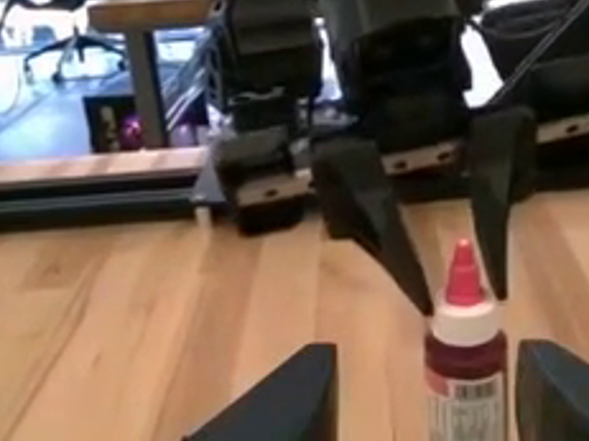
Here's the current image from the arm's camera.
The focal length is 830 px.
Q: Estimate how far pixel (475, 271) lies from pixel (330, 187) in the physical scene. In centimeters, please. Use a full sentence.
A: Pixel (330, 187) and pixel (475, 271) are 7.6 cm apart.
Q: quick check: pixel (261, 393) or pixel (54, 238) closer to cam? Use a full sentence.
A: Between pixel (261, 393) and pixel (54, 238), the lens is nearest to pixel (261, 393).
Q: What's the distance from my viewpoint to pixel (521, 151) (centimeters)? Use a full sentence.
A: Looking through the camera, pixel (521, 151) is about 35.5 cm away.
Q: distance camera pixel (475, 271)
In centimeters, please. Use a full sentence.
A: The depth of pixel (475, 271) is 32.6 cm.
Q: what is distance between pixel (261, 393) and pixel (24, 358)
In centimeters, please. Use a full sentence.
A: The Euclidean distance from pixel (261, 393) to pixel (24, 358) measures 46.0 cm.
Q: Can you tell if pixel (399, 225) is more than 17 cm away from the camera?
A: Yes.
Q: Pixel (330, 187) — depth (centimeters)? Use a full sentence.
A: Pixel (330, 187) is at a depth of 36.2 cm.
